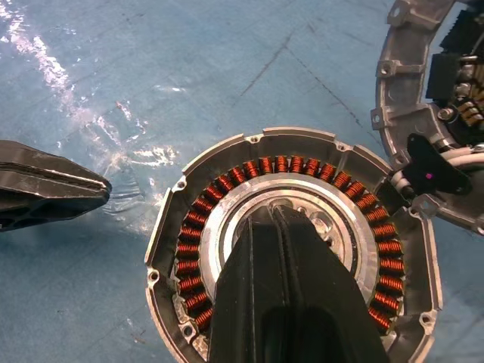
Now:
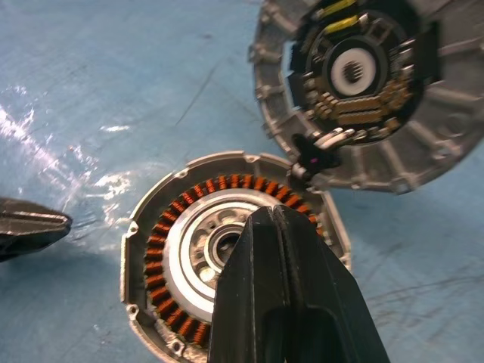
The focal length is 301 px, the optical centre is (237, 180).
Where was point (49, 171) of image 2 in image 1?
[92, 127]
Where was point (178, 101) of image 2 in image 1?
[246, 68]
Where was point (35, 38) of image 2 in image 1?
out of view
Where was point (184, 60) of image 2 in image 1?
[256, 20]
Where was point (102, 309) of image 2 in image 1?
[137, 301]
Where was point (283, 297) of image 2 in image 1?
on the gripper
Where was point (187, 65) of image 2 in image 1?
[259, 26]
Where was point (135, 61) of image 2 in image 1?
[200, 15]
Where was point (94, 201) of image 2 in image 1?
[140, 170]
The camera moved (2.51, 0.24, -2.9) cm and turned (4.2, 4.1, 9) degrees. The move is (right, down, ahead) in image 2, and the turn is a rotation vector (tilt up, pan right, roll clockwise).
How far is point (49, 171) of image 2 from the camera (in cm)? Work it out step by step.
Same point in image 1: (92, 127)
Lens distortion: small
Without the rotation = (92, 127) rotated by (-4.2, -4.1, -9) degrees = (61, 173)
Disparity in x = 61 - 49 = 12 px
Pixels from centre = 61 - 237 = -176 px
Depth = (focal length · move right - pixels from centre · move ahead) / disparity = (301 · 2.51 - (-176) · (-2.9)) / 12 = (755.51 - 510.4) / 12 = 245.11 / 12 = 20.4 cm
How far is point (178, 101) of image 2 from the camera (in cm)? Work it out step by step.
Same point in image 1: (246, 68)
Lens distortion: small
Without the rotation = (246, 68) rotated by (-4.2, -4.1, -9) degrees = (209, 94)
Disparity in x = 209 - 178 = 31 px
Pixels from centre = 209 - 237 = -28 px
Depth = (focal length · move right - pixels from centre · move ahead) / disparity = (301 · 2.51 - (-28) · (-2.9)) / 31 = (755.51 - 81.2) / 31 = 674.31 / 31 = 21.8 cm
